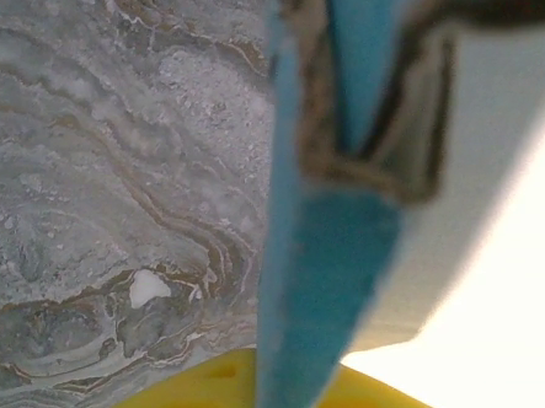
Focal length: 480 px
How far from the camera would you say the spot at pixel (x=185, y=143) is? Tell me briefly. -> Approximately 0.265m.
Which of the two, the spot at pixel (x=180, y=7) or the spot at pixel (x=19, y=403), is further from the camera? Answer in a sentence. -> The spot at pixel (x=180, y=7) lies farther out.
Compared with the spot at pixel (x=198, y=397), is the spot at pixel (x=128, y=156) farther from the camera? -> Yes.
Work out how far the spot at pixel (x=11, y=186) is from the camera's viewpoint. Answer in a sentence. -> Its depth is about 0.212m.
